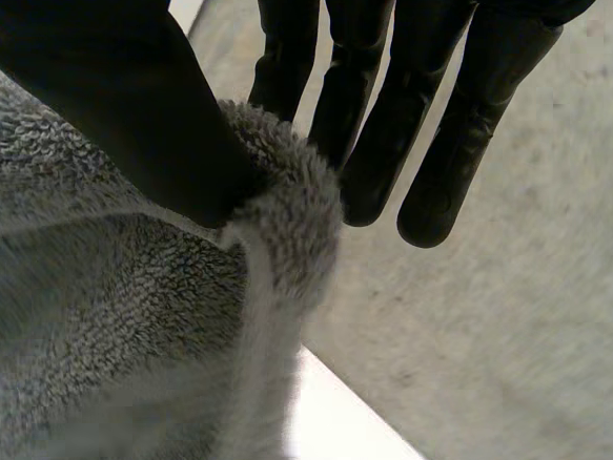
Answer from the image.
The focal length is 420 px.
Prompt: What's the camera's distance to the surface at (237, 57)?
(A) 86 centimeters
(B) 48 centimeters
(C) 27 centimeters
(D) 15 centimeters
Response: (A) 86 centimeters

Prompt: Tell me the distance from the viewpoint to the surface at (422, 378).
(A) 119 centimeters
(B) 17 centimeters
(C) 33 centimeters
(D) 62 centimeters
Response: (D) 62 centimeters

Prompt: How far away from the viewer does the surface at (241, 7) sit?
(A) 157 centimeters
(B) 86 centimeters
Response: (B) 86 centimeters

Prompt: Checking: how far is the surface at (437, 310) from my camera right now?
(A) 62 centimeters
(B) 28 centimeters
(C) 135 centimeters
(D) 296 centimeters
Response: (A) 62 centimeters

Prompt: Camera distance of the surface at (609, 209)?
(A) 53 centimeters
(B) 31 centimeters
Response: (A) 53 centimeters

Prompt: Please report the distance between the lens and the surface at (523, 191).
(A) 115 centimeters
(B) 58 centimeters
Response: (B) 58 centimeters

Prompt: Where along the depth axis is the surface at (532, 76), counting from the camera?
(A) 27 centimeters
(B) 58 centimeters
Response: (B) 58 centimeters

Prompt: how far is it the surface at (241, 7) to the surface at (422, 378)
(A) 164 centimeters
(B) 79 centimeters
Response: (B) 79 centimeters

